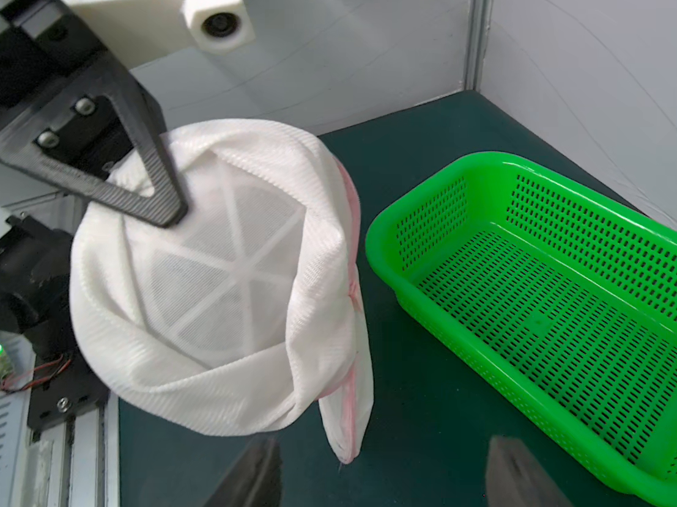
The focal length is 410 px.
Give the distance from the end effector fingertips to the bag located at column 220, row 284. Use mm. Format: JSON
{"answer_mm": 109}

